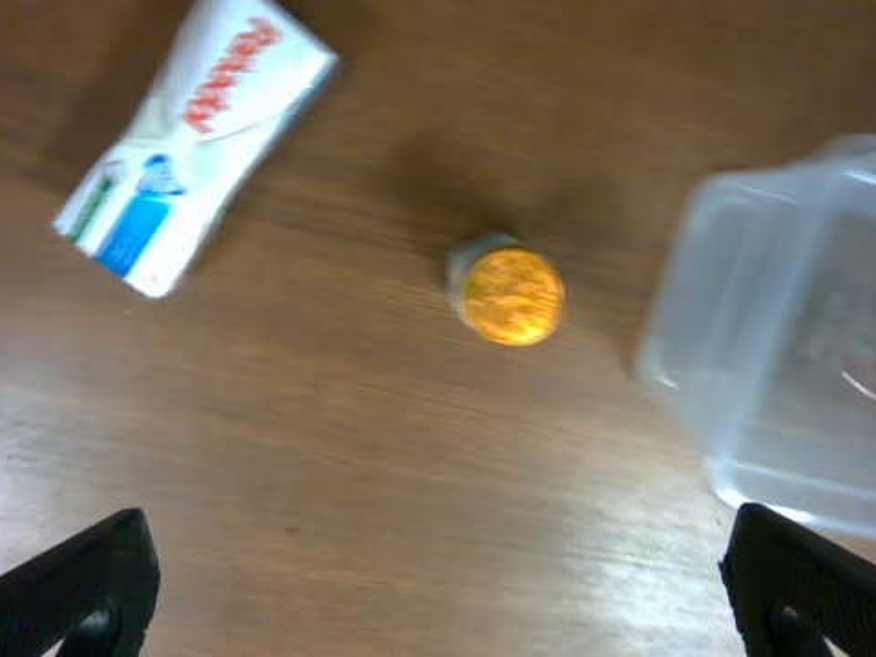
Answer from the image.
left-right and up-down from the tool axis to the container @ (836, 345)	8.1 in right and 2.8 in down
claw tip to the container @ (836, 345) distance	11.7 in
